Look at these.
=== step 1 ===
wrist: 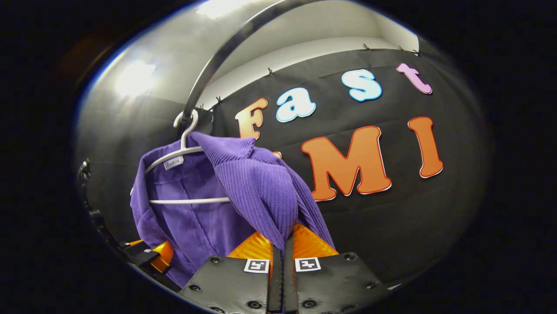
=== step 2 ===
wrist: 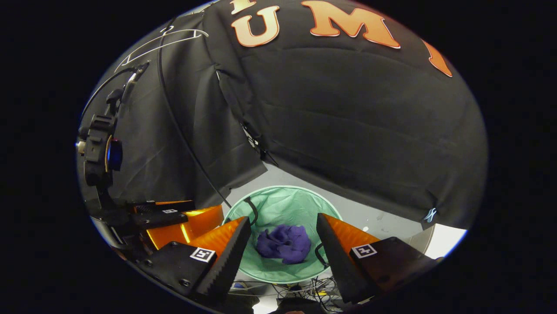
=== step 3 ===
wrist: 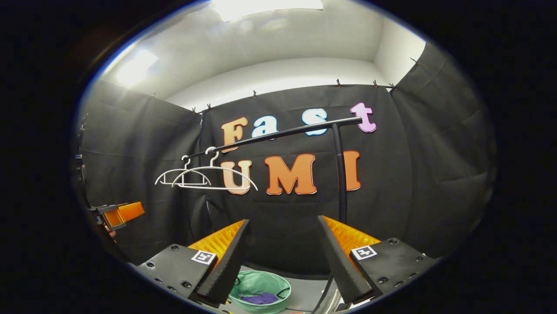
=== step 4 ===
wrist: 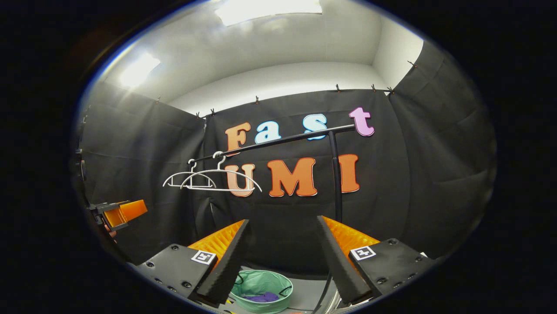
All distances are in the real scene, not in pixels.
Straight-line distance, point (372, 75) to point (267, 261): 323.3 centimeters.
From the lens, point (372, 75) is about 155.4 centimeters away.
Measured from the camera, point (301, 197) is 105.4 centimeters away.
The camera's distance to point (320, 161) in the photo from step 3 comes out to 98.6 centimeters.
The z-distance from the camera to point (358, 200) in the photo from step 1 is 55.3 centimeters.
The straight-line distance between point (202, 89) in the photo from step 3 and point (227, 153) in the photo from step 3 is 210.7 centimeters.
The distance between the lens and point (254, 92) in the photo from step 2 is 71.4 centimeters.
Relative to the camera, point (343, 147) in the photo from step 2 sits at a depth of 65.3 centimeters.
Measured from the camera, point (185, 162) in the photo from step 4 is 121.0 centimeters away.
